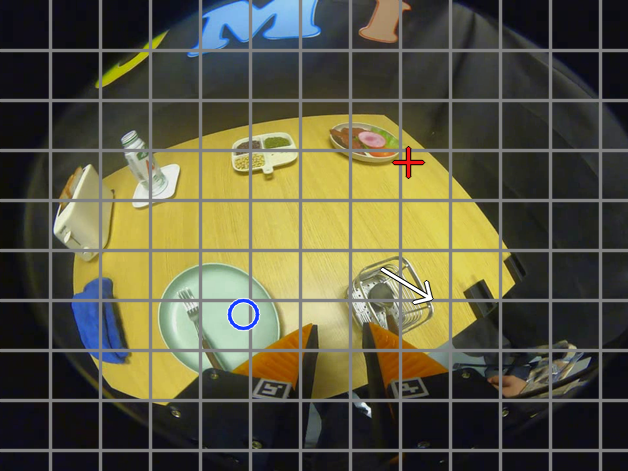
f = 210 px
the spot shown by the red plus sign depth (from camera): 524 mm
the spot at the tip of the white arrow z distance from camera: 311 mm
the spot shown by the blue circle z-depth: 281 mm
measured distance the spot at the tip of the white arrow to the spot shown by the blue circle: 311 mm
